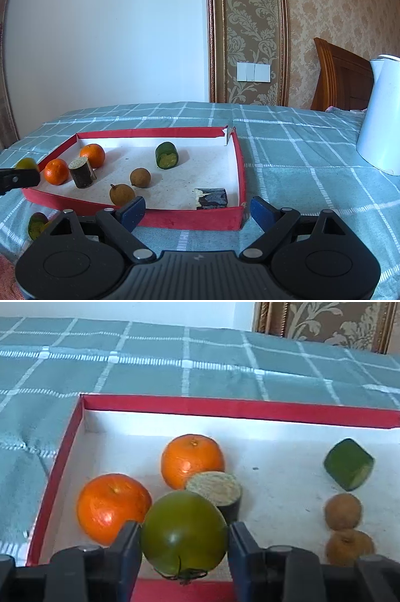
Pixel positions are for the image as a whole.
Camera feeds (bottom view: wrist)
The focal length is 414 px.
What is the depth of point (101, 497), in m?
0.225
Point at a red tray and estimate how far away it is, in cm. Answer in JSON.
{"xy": [253, 406], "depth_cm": 35.3}
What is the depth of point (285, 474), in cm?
31.9
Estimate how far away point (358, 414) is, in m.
0.364
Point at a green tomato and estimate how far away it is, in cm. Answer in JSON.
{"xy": [184, 542], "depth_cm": 13.8}
